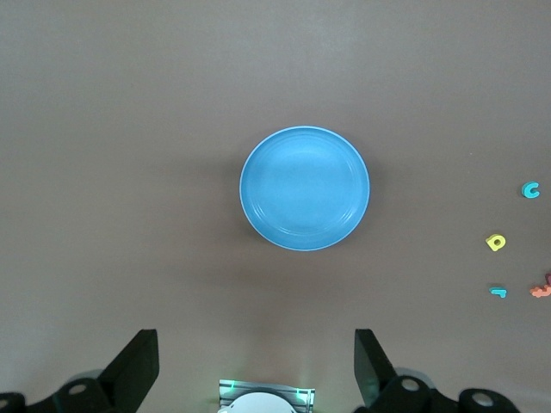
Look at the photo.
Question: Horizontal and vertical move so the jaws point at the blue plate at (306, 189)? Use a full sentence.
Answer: To point right at the blue plate, I need to shift 5.4 centimetres right and 6.2 centimetres up.

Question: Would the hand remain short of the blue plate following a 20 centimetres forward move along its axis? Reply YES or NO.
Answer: YES.

